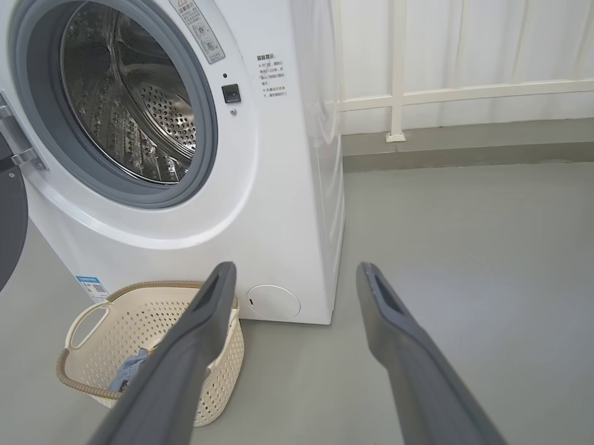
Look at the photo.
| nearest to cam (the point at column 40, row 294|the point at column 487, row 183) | the point at column 40, row 294 |
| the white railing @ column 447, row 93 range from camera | 1021 millimeters |
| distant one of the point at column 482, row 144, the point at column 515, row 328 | the point at column 482, row 144 |
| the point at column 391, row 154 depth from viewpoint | 1070 millimeters |
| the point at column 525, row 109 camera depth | 1111 millimeters |
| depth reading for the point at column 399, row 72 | 989 millimeters |
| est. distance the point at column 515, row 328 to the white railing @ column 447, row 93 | 788 millimeters |
